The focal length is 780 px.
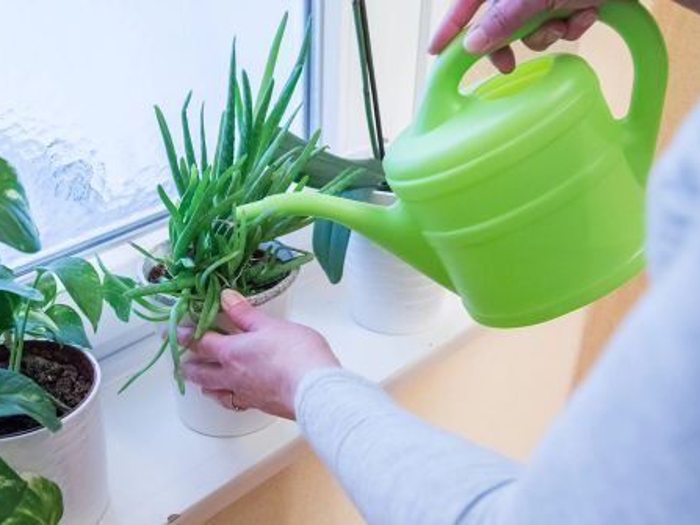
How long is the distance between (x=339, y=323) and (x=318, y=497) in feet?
0.54

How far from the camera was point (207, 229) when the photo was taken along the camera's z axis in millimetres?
497

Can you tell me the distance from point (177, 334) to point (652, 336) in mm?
339

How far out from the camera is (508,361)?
92 centimetres

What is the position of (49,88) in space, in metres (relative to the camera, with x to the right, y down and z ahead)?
(-0.22, -0.13, 0.56)

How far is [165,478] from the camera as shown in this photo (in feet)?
1.81

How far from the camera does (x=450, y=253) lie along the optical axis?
1.44 ft

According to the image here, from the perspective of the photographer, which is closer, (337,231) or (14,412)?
(14,412)

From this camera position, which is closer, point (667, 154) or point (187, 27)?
point (667, 154)

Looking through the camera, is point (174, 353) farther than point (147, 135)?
No

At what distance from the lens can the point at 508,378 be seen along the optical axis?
94cm

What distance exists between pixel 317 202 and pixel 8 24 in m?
0.24

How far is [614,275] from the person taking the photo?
1.43 ft

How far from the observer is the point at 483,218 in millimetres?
407

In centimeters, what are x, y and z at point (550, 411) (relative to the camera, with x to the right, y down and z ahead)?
(28, 21, 111)

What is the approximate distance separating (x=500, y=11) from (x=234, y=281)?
0.23m

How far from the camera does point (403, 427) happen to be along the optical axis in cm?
38

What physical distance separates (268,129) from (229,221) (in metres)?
0.07

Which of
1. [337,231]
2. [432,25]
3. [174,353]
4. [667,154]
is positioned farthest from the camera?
[432,25]

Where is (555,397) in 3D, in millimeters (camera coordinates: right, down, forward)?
(282, 186, 1100)

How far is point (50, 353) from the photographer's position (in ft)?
1.59

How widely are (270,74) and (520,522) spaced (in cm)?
34

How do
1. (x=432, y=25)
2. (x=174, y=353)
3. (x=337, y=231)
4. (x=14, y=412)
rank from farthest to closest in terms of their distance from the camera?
(x=432, y=25) → (x=337, y=231) → (x=174, y=353) → (x=14, y=412)
